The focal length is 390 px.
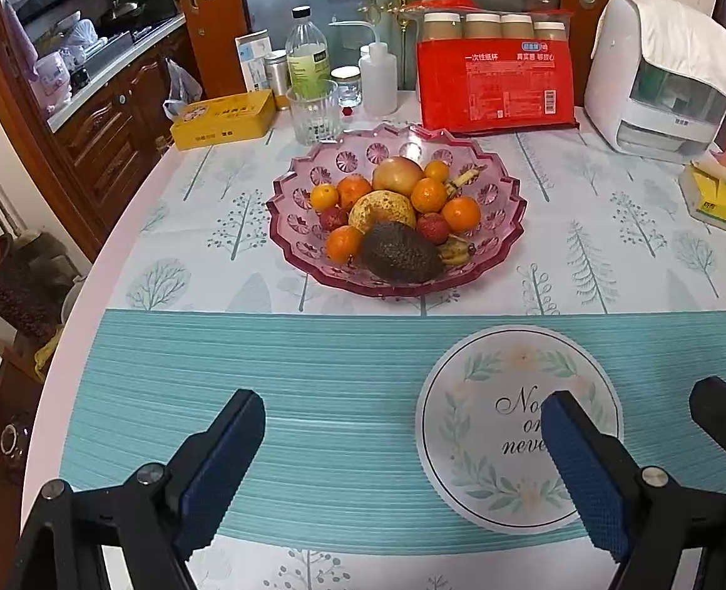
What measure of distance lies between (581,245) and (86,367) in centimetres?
64.3

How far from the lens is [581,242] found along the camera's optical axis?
428mm

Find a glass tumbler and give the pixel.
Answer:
[313,111]

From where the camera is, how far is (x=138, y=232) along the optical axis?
0.509 metres

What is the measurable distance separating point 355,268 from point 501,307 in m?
0.158

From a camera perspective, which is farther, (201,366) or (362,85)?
(362,85)

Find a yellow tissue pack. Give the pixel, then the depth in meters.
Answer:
(720, 196), 0.396 meters

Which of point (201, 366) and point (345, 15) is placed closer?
point (201, 366)

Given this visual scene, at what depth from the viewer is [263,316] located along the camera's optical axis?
1.329 feet

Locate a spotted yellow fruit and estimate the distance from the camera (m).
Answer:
[381,211], 0.393 m

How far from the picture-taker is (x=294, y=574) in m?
0.256

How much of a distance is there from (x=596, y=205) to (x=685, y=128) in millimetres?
267

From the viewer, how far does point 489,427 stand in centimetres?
31.6

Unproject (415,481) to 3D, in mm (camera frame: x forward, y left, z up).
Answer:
(297, -42, -158)

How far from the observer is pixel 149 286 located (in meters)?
0.445

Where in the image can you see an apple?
(397,174)

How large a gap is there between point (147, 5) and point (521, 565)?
232.7 centimetres

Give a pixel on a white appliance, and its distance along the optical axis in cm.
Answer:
(663, 80), 39.9 cm

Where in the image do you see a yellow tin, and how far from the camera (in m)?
[222,118], 0.589 m

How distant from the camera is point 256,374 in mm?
367

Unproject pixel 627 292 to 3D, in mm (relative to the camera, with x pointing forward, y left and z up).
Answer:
(380, -313, 3)

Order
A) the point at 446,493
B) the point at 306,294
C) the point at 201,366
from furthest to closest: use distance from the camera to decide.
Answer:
the point at 306,294
the point at 201,366
the point at 446,493

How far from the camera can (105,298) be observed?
0.442 meters
